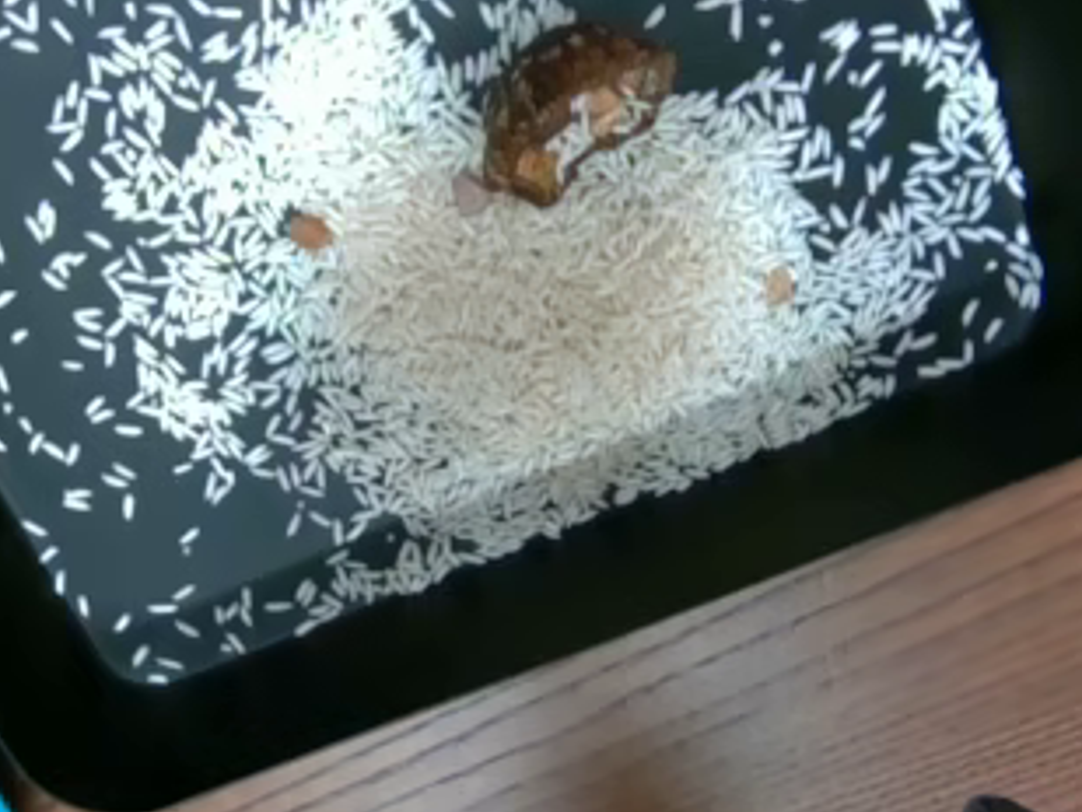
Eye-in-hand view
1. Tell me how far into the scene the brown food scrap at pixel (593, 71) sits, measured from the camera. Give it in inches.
8.9
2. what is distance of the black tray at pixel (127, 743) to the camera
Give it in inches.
11.4
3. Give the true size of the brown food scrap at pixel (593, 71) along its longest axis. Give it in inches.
1.6
